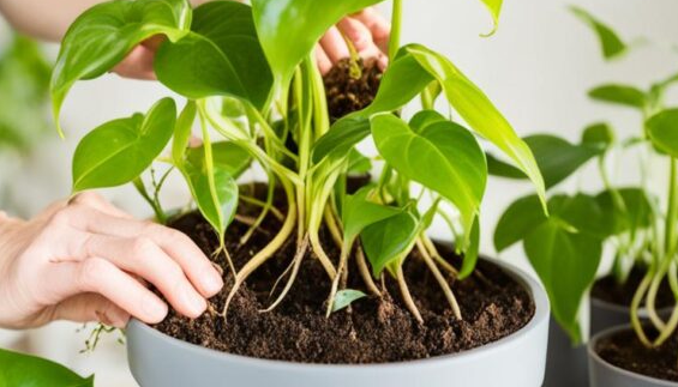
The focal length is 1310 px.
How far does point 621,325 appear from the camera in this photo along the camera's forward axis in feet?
3.18

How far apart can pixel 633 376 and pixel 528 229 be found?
15cm

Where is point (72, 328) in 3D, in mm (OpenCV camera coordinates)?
(-557, 284, 2709)

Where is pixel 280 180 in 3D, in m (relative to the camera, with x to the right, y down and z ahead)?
(-0.04, -0.01, 0.88)

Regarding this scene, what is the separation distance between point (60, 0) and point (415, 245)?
0.62 meters

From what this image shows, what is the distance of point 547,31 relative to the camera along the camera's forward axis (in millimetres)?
1857

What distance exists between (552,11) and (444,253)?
3.26ft

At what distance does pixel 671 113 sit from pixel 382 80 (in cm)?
21

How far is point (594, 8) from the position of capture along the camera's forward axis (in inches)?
70.8

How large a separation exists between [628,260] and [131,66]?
17.3 inches

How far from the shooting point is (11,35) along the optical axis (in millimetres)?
2925

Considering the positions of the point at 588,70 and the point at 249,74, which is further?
the point at 588,70

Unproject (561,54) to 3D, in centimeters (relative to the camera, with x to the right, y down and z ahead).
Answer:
(31, -19, 187)

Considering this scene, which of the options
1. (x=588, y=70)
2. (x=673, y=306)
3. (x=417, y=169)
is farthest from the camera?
(x=588, y=70)

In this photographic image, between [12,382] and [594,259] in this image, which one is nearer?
[12,382]

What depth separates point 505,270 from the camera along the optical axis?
0.88m

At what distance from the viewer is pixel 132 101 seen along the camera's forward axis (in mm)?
2742

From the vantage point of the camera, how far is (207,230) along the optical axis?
868 millimetres

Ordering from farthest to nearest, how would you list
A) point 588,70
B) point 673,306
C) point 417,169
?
point 588,70
point 673,306
point 417,169

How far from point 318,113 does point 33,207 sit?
224 centimetres

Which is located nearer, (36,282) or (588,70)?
(36,282)

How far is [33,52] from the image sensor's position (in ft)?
9.60

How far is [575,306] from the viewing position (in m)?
0.91
